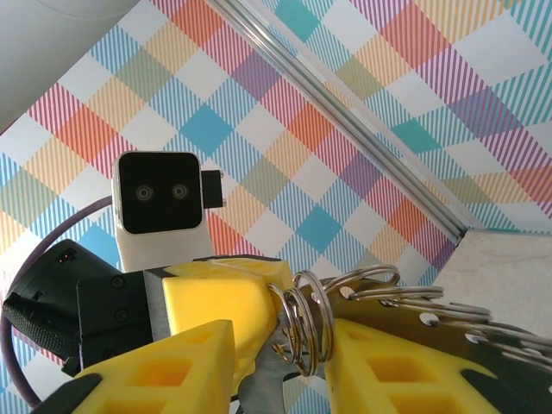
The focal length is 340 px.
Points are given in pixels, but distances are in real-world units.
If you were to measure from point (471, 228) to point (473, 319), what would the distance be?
2.994ft

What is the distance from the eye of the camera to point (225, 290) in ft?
0.33

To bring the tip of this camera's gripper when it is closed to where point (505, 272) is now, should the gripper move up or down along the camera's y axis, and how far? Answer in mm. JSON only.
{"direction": "down", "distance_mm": 96}

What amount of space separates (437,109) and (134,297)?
2.062 feet

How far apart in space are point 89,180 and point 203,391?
739 millimetres

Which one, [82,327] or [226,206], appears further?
[226,206]

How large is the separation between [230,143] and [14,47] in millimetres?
1948

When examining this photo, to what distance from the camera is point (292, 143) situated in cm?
80.3

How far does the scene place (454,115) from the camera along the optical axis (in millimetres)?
600

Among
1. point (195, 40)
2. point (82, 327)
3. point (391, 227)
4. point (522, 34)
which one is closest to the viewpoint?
point (82, 327)

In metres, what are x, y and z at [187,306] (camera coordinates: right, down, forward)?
(-0.026, 0.031, 0.105)

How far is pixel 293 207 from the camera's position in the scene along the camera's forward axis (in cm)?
80.2

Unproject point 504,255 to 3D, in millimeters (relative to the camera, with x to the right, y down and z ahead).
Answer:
(493, 101, 710)

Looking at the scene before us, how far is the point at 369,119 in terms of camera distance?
782mm

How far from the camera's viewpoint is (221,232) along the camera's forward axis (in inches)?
29.91

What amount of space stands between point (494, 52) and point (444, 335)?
1.706 feet

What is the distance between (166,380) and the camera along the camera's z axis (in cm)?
7.1

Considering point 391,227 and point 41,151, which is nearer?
point 41,151

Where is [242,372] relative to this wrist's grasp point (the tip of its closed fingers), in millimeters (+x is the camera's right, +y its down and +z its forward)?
(-10, 15, 11)

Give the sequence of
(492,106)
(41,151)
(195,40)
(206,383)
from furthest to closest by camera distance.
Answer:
(195,40)
(41,151)
(492,106)
(206,383)

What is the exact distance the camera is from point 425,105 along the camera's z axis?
0.63m

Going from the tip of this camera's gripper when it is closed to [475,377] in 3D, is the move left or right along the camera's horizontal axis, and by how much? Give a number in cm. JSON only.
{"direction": "right", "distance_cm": 3.5}

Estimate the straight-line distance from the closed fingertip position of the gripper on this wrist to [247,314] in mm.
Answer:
11

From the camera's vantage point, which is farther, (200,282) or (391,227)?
(391,227)

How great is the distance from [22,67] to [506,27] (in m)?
2.54

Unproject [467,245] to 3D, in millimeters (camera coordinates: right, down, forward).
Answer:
(476, 90, 817)

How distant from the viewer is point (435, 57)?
529mm
